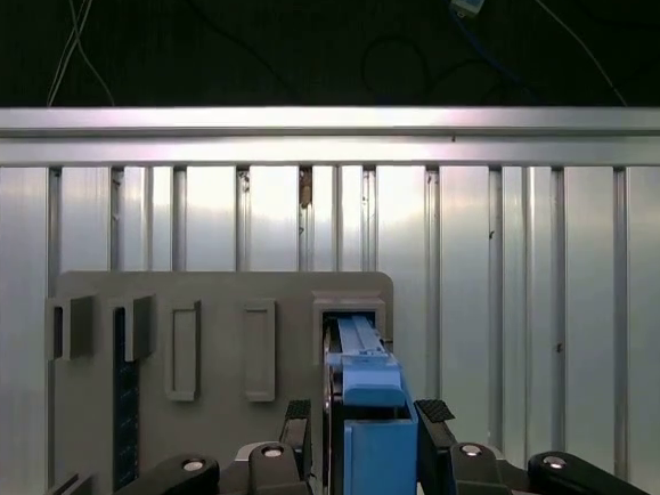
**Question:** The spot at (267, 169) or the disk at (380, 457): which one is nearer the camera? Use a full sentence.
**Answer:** Of the spot at (267, 169) and the disk at (380, 457), the lower depth value goes to the disk at (380, 457).

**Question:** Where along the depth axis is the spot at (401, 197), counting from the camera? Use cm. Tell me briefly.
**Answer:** The spot at (401, 197) is at a depth of 28.5 cm.

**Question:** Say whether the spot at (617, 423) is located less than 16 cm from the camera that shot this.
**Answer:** no

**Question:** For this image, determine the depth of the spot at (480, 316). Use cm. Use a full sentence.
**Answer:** From the viewpoint of this photo, the spot at (480, 316) is 28.4 cm away.

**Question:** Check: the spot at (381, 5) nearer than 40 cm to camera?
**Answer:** no

